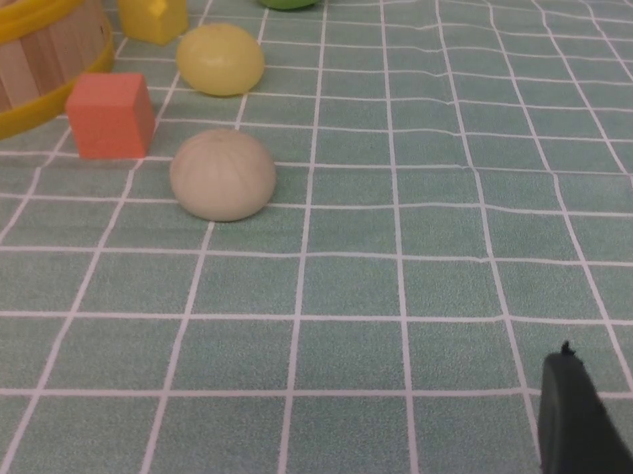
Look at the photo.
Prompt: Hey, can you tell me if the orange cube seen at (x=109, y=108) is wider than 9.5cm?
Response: no

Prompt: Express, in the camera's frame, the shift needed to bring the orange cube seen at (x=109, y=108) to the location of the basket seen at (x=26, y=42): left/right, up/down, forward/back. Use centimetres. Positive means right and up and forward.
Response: [-5.3, 4.0, 1.3]

